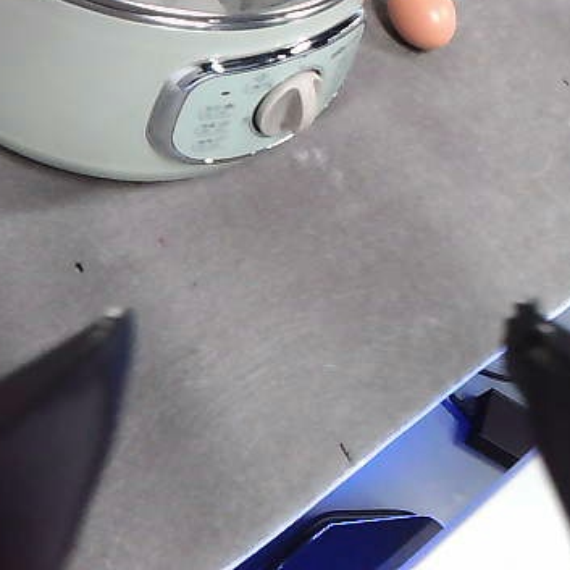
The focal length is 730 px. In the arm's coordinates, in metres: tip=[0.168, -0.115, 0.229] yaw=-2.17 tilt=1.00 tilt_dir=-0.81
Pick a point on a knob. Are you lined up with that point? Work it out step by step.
Knob: pixel (289, 105)
Where the gripper would land if lowered vertically: (158, 542)
Offset right in the image ≈ 0.029 m
Offset up in the image ≈ 0.175 m
Image right, in the arm's axes = (cos(yaw), sin(yaw)) = (cos(-2.17), sin(-2.17)) = (-0.564, -0.826)
Image up, in the arm's axes = (-sin(yaw), cos(yaw)) = (0.826, -0.564)
Move = offset right * image right + offset up * image up = 0.029 * (-0.564, -0.826) + 0.175 * (0.826, -0.564) = (0.128, -0.123) m
Target = tip + move = (0.168, -0.115) + (0.128, -0.123) = (0.296, -0.238) m
Length of the move = sqrt(0.128^2 + (-0.123)^2) = 0.178 m
Lined up (within 0.02 m)? 0.178 >= 0.02, so no
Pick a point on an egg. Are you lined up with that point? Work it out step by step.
Egg: pixel (423, 13)
Where the gripper would land if lowered vertically: (158, 542)
Offset right in the image ≈ 0.140 m
Offset up in the image ≈ 0.338 m
Image right, in the arm's axes = (cos(yaw), sin(yaw)) = (cos(-2.17), sin(-2.17)) = (-0.564, -0.826)
Image up, in the arm's axes = (-sin(yaw), cos(yaw)) = (0.826, -0.564)
Move = offset right * image right + offset up * image up = 0.140 * (-0.564, -0.826) + 0.338 * (0.826, -0.564) = (0.200, -0.306) m
Target = tip + move = (0.168, -0.115) + (0.200, -0.306) = (0.368, -0.421) m
Length of the move = sqrt(0.200^2 + (-0.306)^2) = 0.366 m
Lined up (within 0.02 m)? 0.366 >= 0.02, so no
